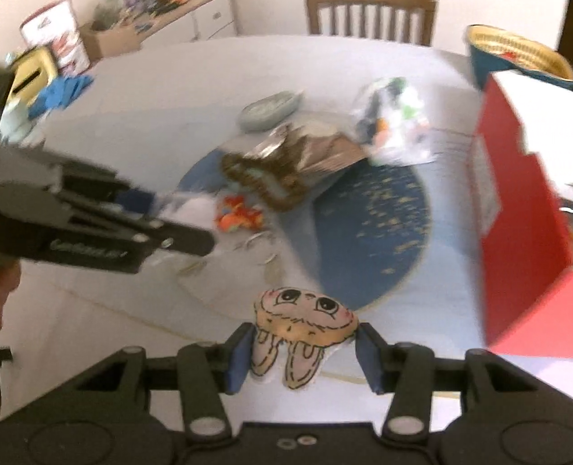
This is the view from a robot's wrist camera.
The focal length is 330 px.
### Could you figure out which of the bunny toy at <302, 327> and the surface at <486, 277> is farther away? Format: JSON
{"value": "surface at <486, 277>"}

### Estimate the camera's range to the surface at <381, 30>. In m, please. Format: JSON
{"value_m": 1.058}

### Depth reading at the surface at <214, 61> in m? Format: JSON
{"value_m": 0.558}

